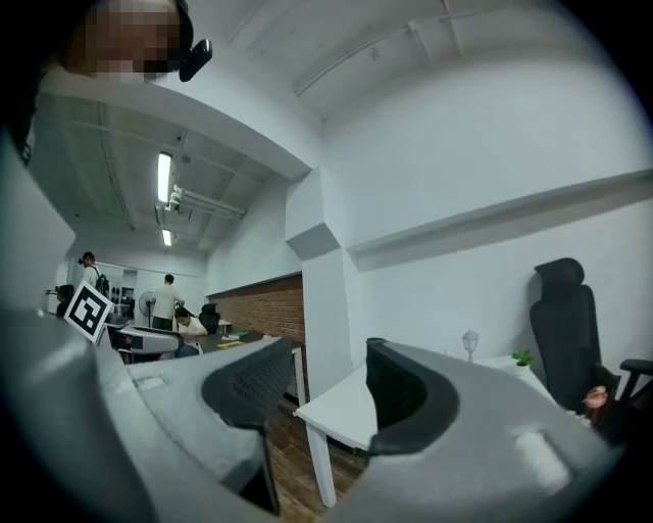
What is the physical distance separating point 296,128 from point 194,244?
5.072 meters

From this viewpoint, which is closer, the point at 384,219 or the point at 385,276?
the point at 384,219

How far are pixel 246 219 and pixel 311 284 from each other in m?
2.144

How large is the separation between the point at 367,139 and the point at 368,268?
1027mm

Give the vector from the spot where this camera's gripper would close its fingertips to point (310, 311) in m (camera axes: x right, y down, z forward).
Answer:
(-0.121, 0.309, 1.004)

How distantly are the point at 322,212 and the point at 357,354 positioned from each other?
0.930 meters

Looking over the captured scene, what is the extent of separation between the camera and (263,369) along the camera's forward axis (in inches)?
3.01

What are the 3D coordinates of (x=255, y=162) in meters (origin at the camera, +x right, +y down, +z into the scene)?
(-1.089, -1.500, 1.961)

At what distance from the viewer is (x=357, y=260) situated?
3.693 ft

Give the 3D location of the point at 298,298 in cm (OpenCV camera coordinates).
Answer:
(-29.7, 36.8, 151.4)

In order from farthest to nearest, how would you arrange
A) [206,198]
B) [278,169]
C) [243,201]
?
1. [243,201]
2. [206,198]
3. [278,169]

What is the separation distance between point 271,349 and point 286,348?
0.049 ft

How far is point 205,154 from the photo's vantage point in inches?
63.60

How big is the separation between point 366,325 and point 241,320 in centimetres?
232.2

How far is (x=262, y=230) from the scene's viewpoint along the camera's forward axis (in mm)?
1979

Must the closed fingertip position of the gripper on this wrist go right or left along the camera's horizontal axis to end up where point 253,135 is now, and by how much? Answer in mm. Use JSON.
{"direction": "left", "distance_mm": 475}

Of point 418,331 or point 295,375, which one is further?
point 295,375

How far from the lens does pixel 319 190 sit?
1.011m

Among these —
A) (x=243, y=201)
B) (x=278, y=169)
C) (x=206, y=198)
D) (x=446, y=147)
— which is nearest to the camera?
(x=446, y=147)

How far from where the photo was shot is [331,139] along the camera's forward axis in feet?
4.295

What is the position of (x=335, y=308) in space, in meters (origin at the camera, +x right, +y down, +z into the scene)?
(0.047, 0.300, 0.966)

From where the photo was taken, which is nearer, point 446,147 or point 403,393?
point 403,393

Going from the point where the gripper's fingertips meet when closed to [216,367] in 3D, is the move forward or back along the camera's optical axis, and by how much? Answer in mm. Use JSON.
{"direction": "back", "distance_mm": 51}

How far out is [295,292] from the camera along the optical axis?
1554 mm

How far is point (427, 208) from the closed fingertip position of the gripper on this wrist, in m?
0.876

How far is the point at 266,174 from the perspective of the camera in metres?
2.206

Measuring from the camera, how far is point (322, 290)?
3.474ft
